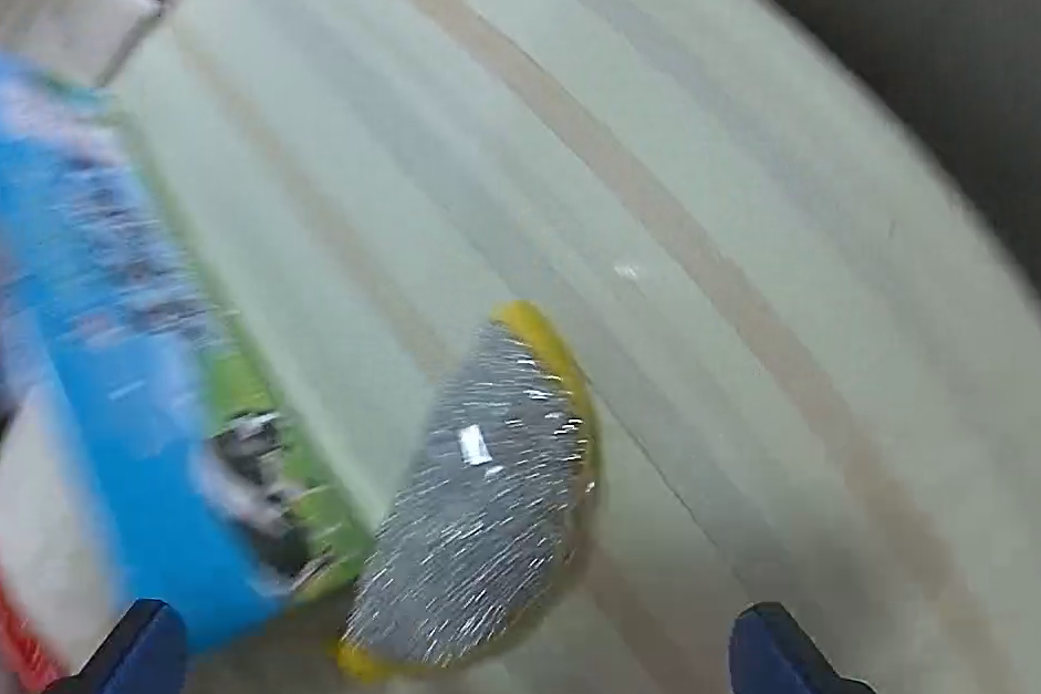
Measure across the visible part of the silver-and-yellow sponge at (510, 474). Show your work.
Real size ≈ 10.2 cm
Opposite edges: (416, 676), (570, 349)
Size in the image = √((570 - 416)² + (676 - 349)²) = 361 px
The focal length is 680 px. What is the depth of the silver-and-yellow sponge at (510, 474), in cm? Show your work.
Depth = focal length · real size / size in the image = 680 · 10.2 / 361 = 19.2 cm
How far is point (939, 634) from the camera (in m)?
0.149
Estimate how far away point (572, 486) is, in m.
0.177
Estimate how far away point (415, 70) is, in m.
0.203
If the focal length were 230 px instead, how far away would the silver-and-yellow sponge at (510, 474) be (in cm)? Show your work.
Depth = focal length · real size / size in the image = 230 · 10.2 / 361 = 6.5 cm
